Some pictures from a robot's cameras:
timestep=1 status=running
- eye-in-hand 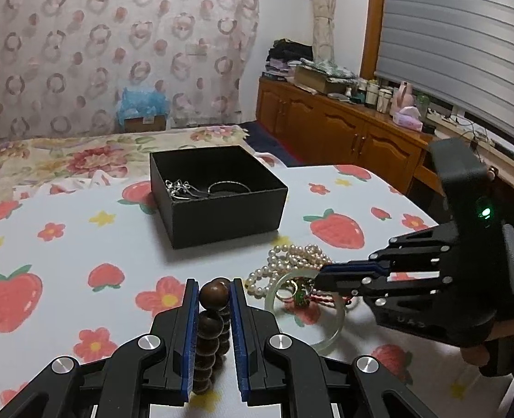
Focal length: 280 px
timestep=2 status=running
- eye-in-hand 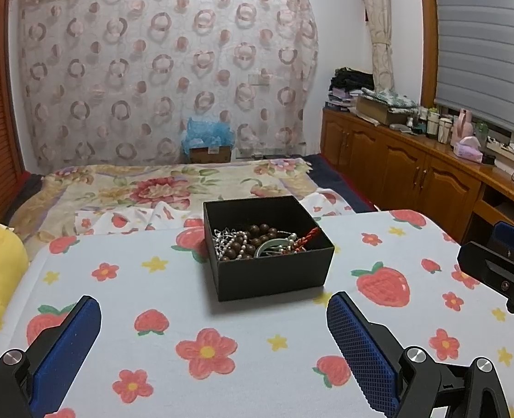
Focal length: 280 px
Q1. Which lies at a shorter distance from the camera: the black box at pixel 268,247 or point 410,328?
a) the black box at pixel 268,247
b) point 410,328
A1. b

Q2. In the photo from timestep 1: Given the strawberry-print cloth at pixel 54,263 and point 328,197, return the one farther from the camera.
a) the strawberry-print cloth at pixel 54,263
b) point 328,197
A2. b

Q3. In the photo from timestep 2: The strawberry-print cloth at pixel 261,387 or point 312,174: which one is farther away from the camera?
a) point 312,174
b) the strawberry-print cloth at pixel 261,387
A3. a

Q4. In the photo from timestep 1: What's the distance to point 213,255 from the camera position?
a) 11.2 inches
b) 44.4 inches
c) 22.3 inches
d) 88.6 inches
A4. a

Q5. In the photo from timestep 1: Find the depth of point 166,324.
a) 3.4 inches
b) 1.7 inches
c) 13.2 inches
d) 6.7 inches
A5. a

